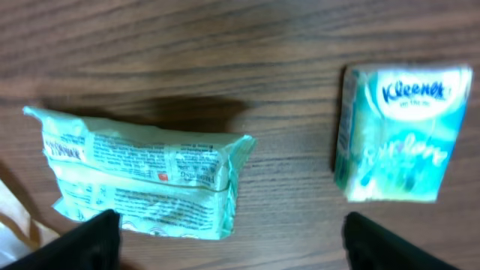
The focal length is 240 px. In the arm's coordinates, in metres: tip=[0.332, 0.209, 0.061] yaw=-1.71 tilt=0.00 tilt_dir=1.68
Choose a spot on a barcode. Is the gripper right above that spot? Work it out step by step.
Barcode: pixel (61, 150)
Going straight down, the gripper lands at: (238, 168)
Offset right in the picture ≈ -0.101 m
Offset up in the picture ≈ 0.006 m
Picture right, in the arm's axes = (cos(yaw), sin(yaw)) = (cos(-1.71), sin(-1.71)) = (-0.139, -0.990)
Picture up, in the arm's axes = (-sin(yaw), cos(yaw)) = (0.990, -0.139)
Move = offset right × picture right + offset up × picture up = -0.101 × (-0.139, -0.990) + 0.006 × (0.990, -0.139) = (0.020, 0.099) m
Target = tip + move = (0.332, 0.209) + (0.020, 0.099) = (0.352, 0.308) m
Length of the move = √(0.020² + 0.099²) = 0.101 m
Lined up (within 0.02 m)? 0.101 ≥ 0.02, so no
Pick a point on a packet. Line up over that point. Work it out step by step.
Packet: pixel (155, 173)
Going straight down, the gripper lands at: (238, 168)
Offset right in the picture ≈ -0.045 m
Offset up in the picture ≈ -0.003 m
Picture right, in the arm's axes = (cos(yaw), sin(yaw)) = (cos(-1.71), sin(-1.71)) = (-0.139, -0.990)
Picture up, in the arm's axes = (-sin(yaw), cos(yaw)) = (0.990, -0.139)
Move = offset right × picture right + offset up × picture up = -0.045 × (-0.139, -0.990) + (-0.003) × (0.990, -0.139) = (0.003, 0.045) m
Target = tip + move = (0.332, 0.209) + (0.003, 0.045) = (0.335, 0.254) m
Length of the move = √(0.003² + 0.045²) = 0.045 m
Lined up already (within 0.02 m)? 0.045 ≥ 0.02, so no
